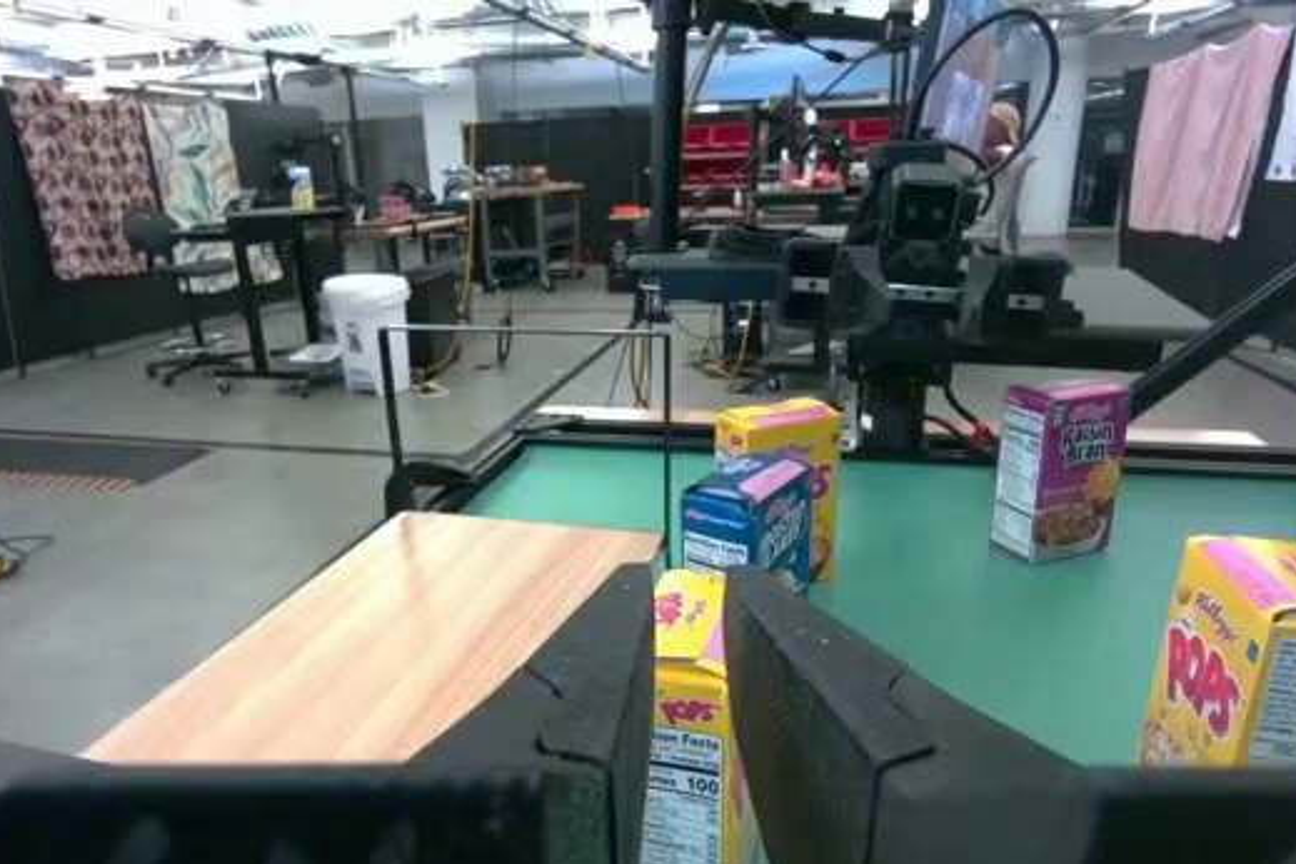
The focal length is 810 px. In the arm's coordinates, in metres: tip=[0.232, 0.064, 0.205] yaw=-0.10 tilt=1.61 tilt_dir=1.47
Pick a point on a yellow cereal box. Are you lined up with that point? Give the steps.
Yellow cereal box: at (1284, 657)
Spot straight below the gripper: below the image
Offset right in the image ≈ 0.211 m
Offset up in the image ≈ 0.142 m
Image right, in the arm's axes = (cos(yaw), sin(yaw)) = (cos(-0.10), sin(-0.10)) = (0.995, -0.100)
Image up, in the arm's axes = (-sin(yaw), cos(yaw)) = (0.100, 0.995)
Move = offset right * image right + offset up * image up = 0.211 * (0.995, -0.100) + 0.142 * (0.100, 0.995) = (0.224, 0.120) m
Target = tip + move = (0.232, 0.064) + (0.224, 0.120) = (0.456, 0.184) m
Length of the move = sqrt(0.224^2 + 0.120^2) = 0.254 m
Lined up (within 0.02 m)? 0.254 >= 0.02, so no
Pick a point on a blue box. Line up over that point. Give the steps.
Blue box: at (745, 508)
Spot straight below the gripper: below the image
Offset right in the image ≈ 0.045 m
Offset up in the image ≈ 0.260 m
Image right, in the arm's axes = (cos(yaw), sin(yaw)) = (cos(-0.10), sin(-0.10)) = (0.995, -0.100)
Image up, in the arm's axes = (-sin(yaw), cos(yaw)) = (0.100, 0.995)
Move = offset right * image right + offset up * image up = 0.045 * (0.995, -0.100) + 0.260 * (0.100, 0.995) = (0.071, 0.254) m
Target = tip + move = (0.232, 0.064) + (0.071, 0.254) = (0.303, 0.318) m
Length of the move = sqrt(0.071^2 + 0.254^2) = 0.264 m
Lined up to begin with (within 0.02 m)? 0.264 >= 0.02, so no
